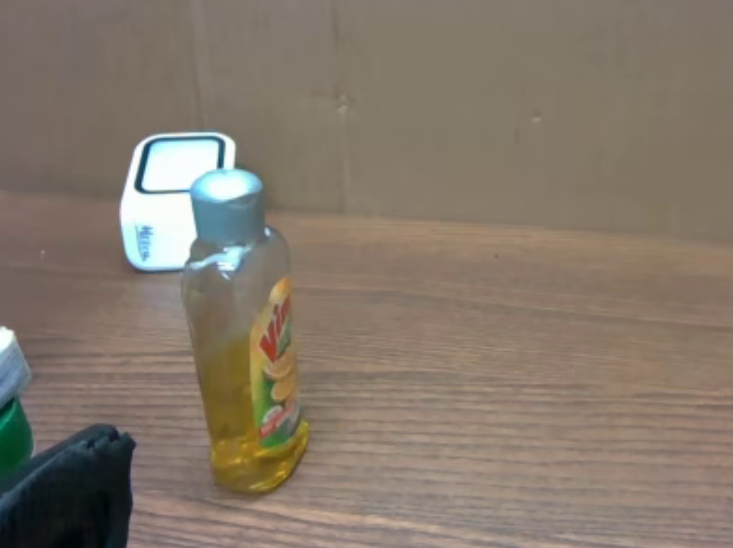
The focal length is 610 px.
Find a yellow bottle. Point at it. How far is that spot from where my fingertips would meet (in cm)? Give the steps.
Where the fingertips would meet: at (448, 459), depth ≈ 9.5 cm
Yellow bottle: at (247, 343), depth ≈ 28.3 cm
Ahead = object depth - fingertip depth = 28.3 - 9.5 = 18.8 cm
Right of the fingertips ≈ -9.5 cm
Down from the fingertips ≈ 1.5 cm
Straight-line distance = sqrt(ahead^2 + right^2 + down^2) = sqrt(18.8^2 + (-9.5)^2 + 1.5^2) = 21.1 cm
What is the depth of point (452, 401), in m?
0.384
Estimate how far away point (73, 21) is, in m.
0.598
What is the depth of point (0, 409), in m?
0.248
